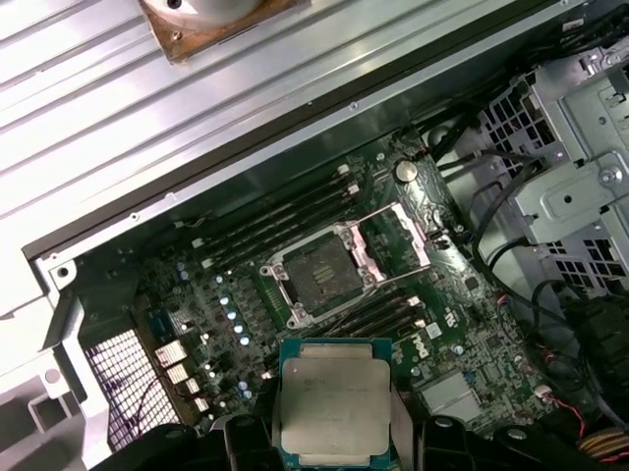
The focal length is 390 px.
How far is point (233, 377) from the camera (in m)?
0.36
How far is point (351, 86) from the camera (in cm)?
21.8
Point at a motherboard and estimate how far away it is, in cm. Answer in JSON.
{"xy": [350, 250], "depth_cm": 36.2}
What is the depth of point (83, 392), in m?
0.23
